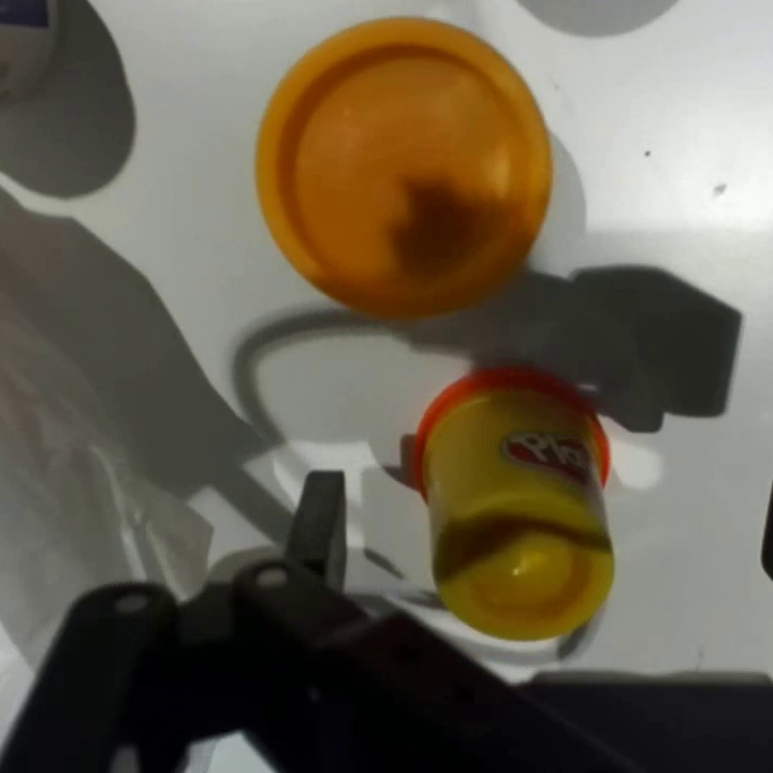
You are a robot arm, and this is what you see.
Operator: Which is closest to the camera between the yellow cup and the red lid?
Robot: the yellow cup
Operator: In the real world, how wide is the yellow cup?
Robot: 3.8 cm
